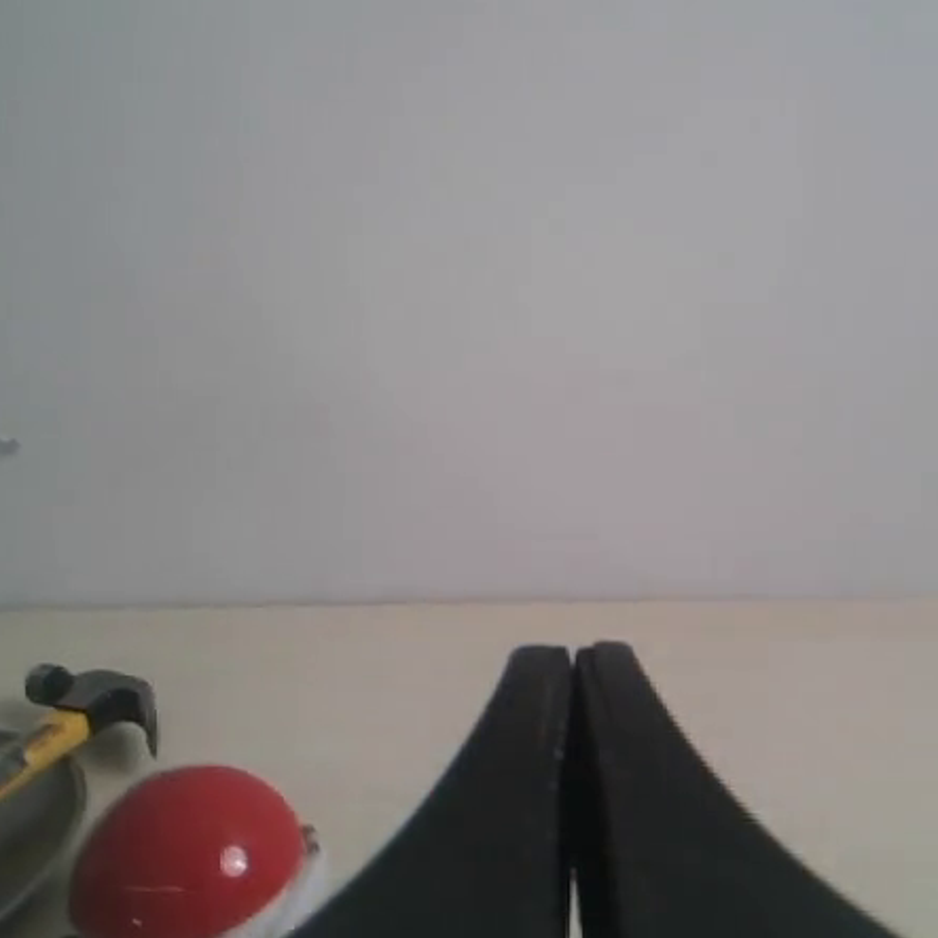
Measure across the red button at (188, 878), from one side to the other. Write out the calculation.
Real size ≈ 7.0 cm
Opposite edges: (142, 785), (217, 936)
Size in pixels = √((217 − 142)² + (936 − 785)²) = 169 px
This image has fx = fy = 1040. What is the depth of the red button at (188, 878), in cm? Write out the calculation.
Distance from the camera = focal length × real size / size in pixels = 1040 × 7.0 / 169 = 43.1 cm
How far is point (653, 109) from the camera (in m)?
0.601
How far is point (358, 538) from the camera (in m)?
0.714
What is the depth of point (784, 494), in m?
0.676
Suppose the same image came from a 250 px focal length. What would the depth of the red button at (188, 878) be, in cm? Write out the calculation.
Distance from the camera = focal length × real size / size in pixels = 250 × 7.0 / 169 = 10.4 cm
